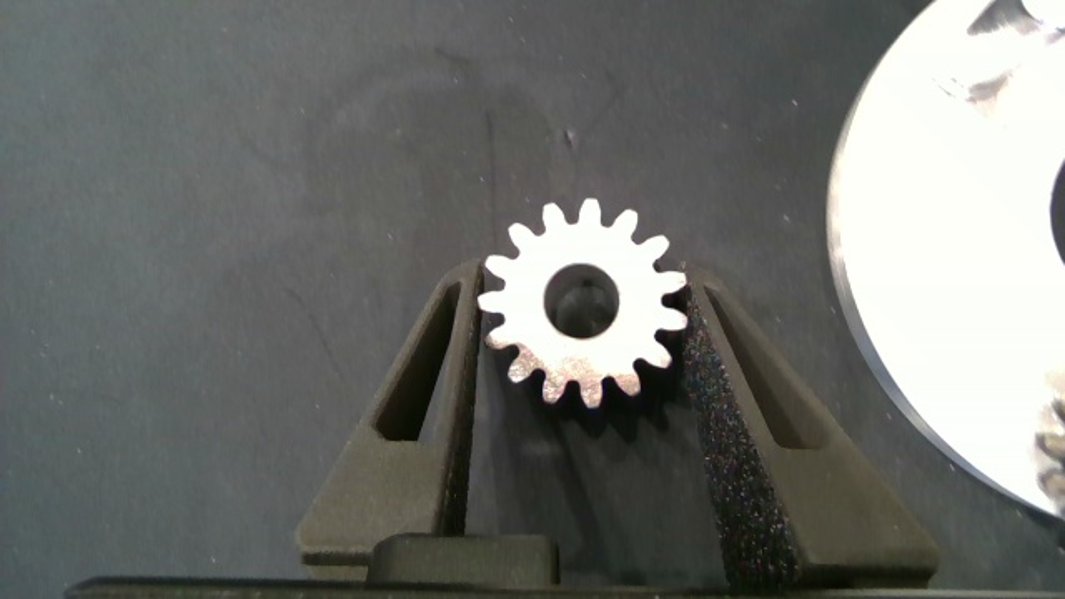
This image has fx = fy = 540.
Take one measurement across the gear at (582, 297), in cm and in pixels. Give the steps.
Actual span ≈ 4.1 cm
Edge pixels: (579, 212), (586, 405)
Span in pixels = √((586 − 579)² + (405 − 212)²) = 193 px
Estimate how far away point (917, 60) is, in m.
0.124
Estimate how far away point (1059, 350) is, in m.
0.116
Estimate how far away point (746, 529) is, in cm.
8.0
